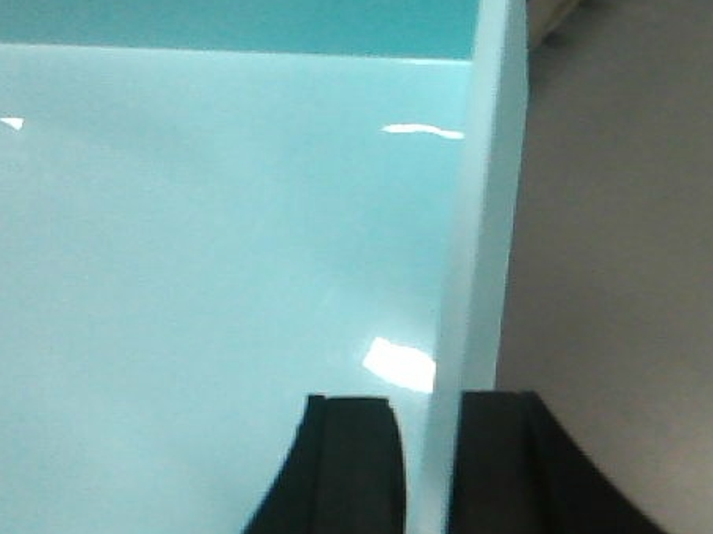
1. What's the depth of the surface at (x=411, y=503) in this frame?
Its depth is about 9.7 cm.
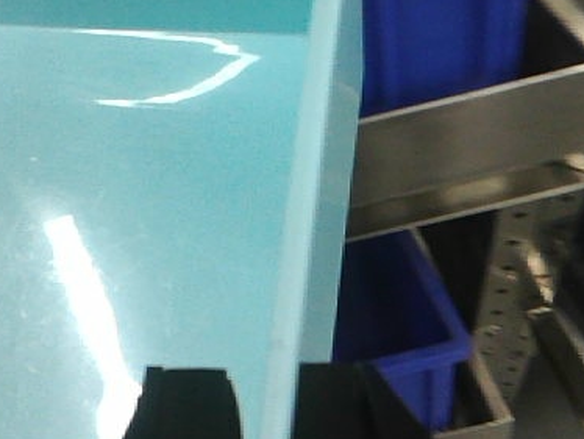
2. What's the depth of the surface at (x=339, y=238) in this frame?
Its depth is about 17.2 cm.
